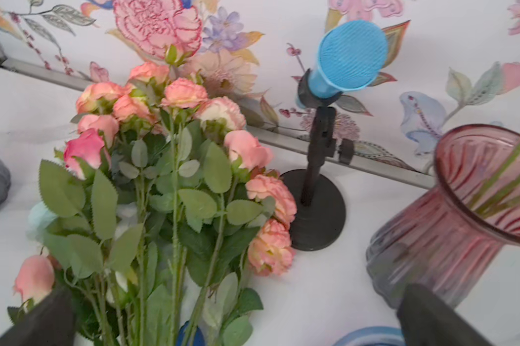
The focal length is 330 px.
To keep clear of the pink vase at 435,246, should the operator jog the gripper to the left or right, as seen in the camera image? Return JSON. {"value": "left"}
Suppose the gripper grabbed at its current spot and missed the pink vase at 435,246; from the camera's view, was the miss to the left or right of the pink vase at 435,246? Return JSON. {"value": "left"}
